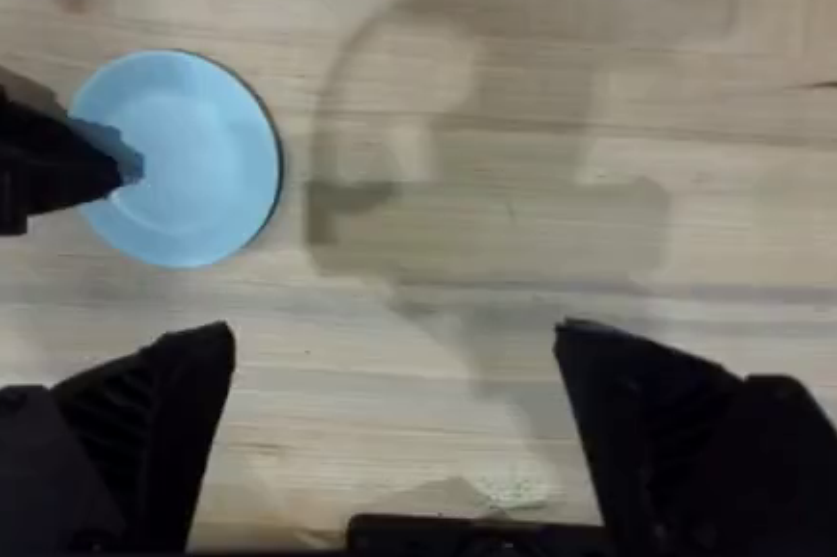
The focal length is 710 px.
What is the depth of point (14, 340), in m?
0.415
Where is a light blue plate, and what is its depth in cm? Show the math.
Position in the image: (186, 214)
Endpoints: (165, 51), (191, 267)
Size in the image = √((191 − 165)² + (267 − 51)²) = 218 px
Physical size ≈ 11.4 cm
Depth = focal length × physical size / size in the image = 710 × 11.4 / 218 = 37.1 cm
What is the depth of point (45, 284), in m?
0.404
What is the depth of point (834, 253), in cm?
39.1
